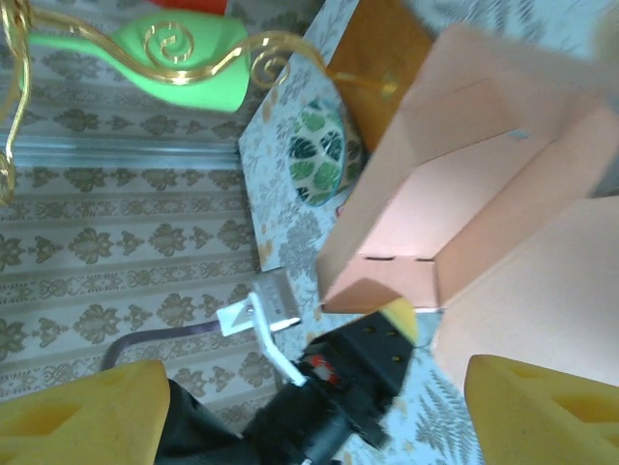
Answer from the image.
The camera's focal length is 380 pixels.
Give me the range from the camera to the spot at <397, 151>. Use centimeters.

18.4 cm

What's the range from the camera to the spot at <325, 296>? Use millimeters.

274 mm

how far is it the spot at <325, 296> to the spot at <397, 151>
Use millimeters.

129 mm

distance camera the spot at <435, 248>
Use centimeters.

29.2 cm

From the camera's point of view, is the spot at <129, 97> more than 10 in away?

Yes

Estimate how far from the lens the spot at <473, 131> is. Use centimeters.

17.3 cm

